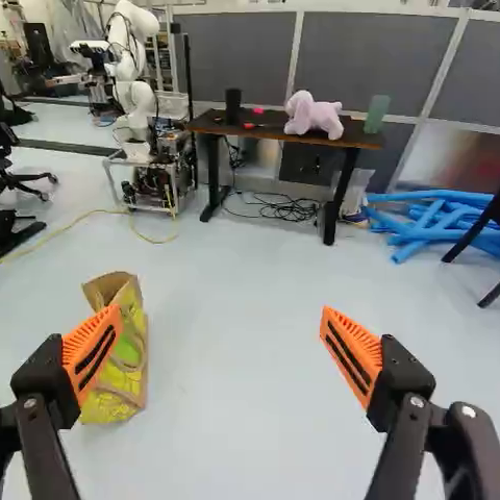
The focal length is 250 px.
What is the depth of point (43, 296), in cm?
130.0
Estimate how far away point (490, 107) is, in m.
1.391
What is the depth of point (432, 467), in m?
0.781
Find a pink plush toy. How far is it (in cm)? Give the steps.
Location: (313, 116)
Edge pixels: (285, 110), (338, 117)
Size in the image = √((338 - 285)² + (117 - 110)²) = 53 px
True size ≈ 26.6 cm
Depth = focal length × true size / size in the image = 250 × 26.6 / 53 = 125.5 cm
